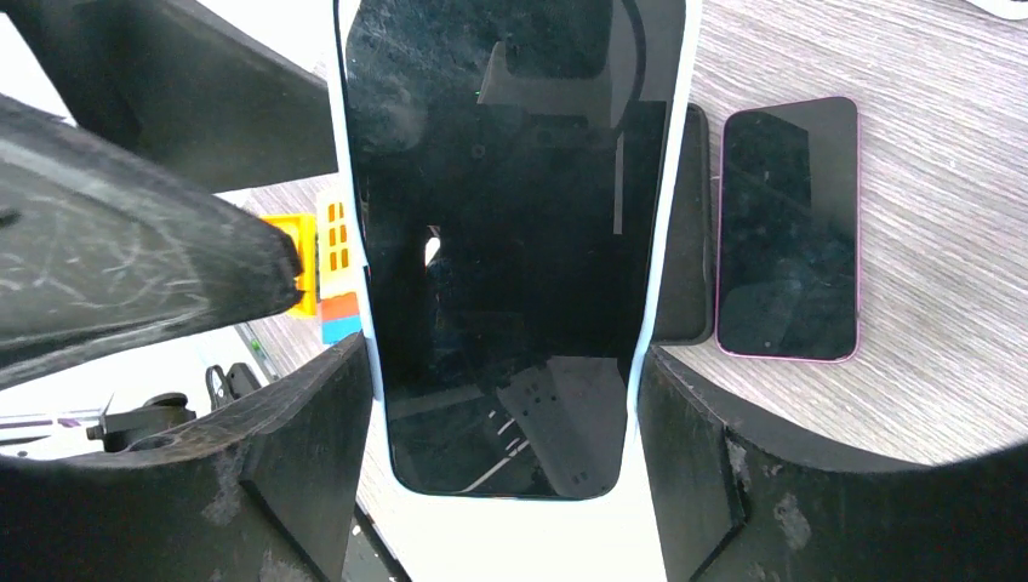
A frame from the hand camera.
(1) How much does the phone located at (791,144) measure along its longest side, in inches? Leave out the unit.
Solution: 5.7
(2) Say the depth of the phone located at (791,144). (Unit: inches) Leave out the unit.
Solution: 11.6
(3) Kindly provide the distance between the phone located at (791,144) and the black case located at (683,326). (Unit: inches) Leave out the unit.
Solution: 4.7
